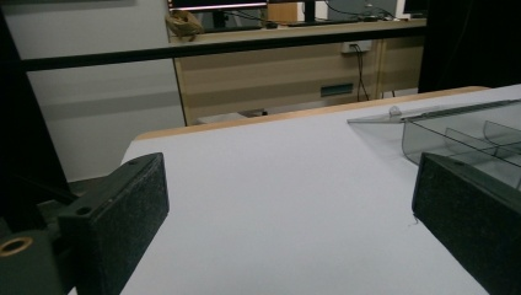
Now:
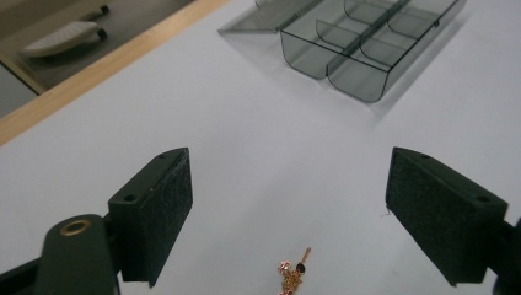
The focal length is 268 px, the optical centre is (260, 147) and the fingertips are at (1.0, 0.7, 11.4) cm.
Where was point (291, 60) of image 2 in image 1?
[408, 153]
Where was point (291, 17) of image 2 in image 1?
[420, 115]
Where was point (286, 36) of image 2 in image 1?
[411, 125]
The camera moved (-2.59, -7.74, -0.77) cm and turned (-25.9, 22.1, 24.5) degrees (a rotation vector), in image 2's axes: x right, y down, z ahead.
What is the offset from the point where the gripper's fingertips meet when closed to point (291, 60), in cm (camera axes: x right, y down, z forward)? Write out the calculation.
Same point in image 1: (408, 153)
Lens distortion: small
Corrected for the turn = (408, 153) rotated by (25.9, -22.1, -24.5) degrees = (267, -10)
Disparity in y = -10 − 60 = -70 px
Pixels from centre = -10 − 147 = -157 px
Depth = (focal length × move down − pixels from centre × move ahead) / disparity = (268 × (-7.74) − (-157) × (-0.77)) / (-70) = (-2074.32 − 120.89) / (-70) = -2195.21 / (-70) = 31.4 cm
Right of the camera = (x − centre x) × depth / focal length = (291 − 260) × 31.4 / 268 = 3.6 cm
Down from the camera = (y − centre y) × depth / focal length = (60 − 147) × 31.4 / 268 = -10.2 cm
From the fingertips = (right, down, depth) − fingertips = (3.6, -10.2, 31.4) − (1.0, 0.7, 11.4) = (2.6, -10.9, 20.0) cm
Between the fingers? no
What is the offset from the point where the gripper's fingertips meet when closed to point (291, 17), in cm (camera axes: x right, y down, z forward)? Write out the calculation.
Same point in image 1: (420, 115)
Lens distortion: small
Corrected for the turn = (420, 115) rotated by (25.9, -22.1, -24.5) degrees = (266, -59)
Disparity in y = -59 − 17 = -76 px
Pixels from centre = -59 − 147 = -206 px
Depth = (focal length × move down − pixels from centre × move ahead) / disparity = (268 × (-7.74) − (-206) × (-0.77)) / (-76) = (-2074.32 − 158.62) / (-76) = -2232.94 / (-76) = 29.4 cm
Right of the camera = (x − centre x) × depth / focal length = (291 − 260) × 29.4 / 268 = 3.4 cm
Down from the camera = (y − centre y) × depth / focal length = (17 − 147) × 29.4 / 268 = -14.3 cm
From the fingertips = (right, down, depth) − fingertips = (3.4, -14.3, 29.4) − (1.0, 0.7, 11.4) = (2.4, -15.0, 18.0) cm
Between the fingers? no
